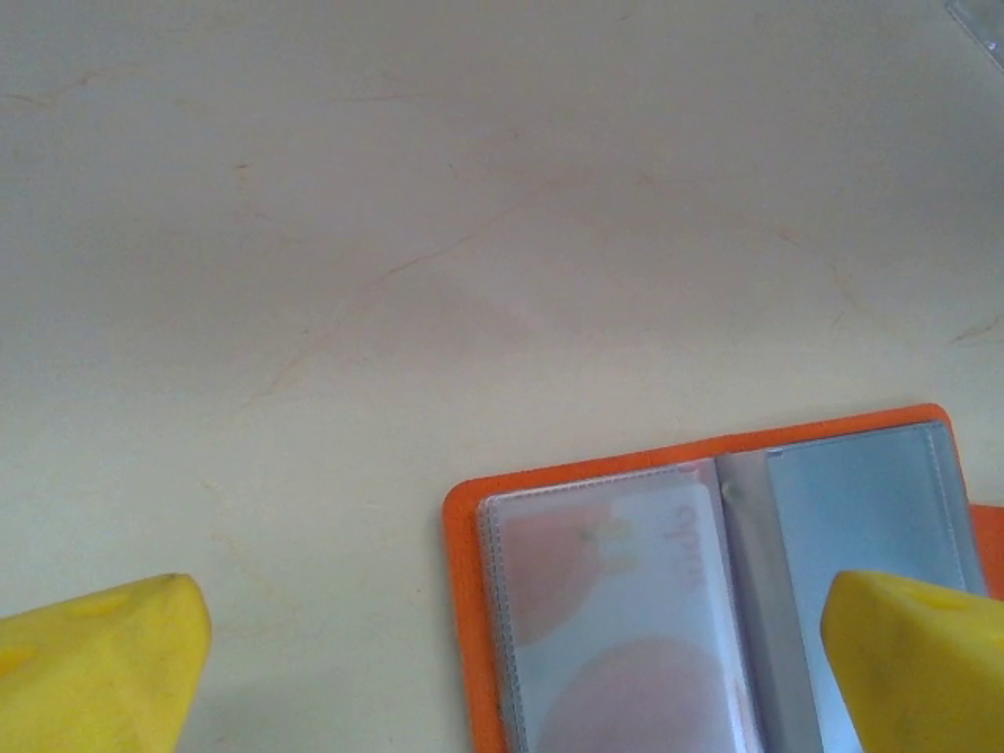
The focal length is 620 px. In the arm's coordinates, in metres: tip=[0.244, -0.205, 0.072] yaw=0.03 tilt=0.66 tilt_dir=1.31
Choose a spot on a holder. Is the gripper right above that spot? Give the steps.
Holder: pixel (458, 532)
Going straight down, the gripper lands at: (465, 564)
Error right in the picture ≈ -0.001 m
Error up in the picture ≈ 0.007 m
Picture right, in the arm's axes = (cos(yaw), sin(yaw)) = (cos(0.03), sin(0.03)) = (1.000, 0.030)
Picture up, in the arm's axes = (-sin(yaw), cos(yaw)) = (-0.030, 1.000)
Move = error right * picture right + error up * picture up = -0.001 * (1.000, 0.030) + 0.007 * (-0.030, 1.000) = (-0.001, 0.007) m
Target = tip + move = (0.244, -0.205) + (-0.001, 0.007) = (0.243, -0.198) m
Length of the move = sqrt((-0.001)^2 + 0.007^2) = 0.007 m
Lined up (within 0.02 m)? 0.007 < 0.02, so yes
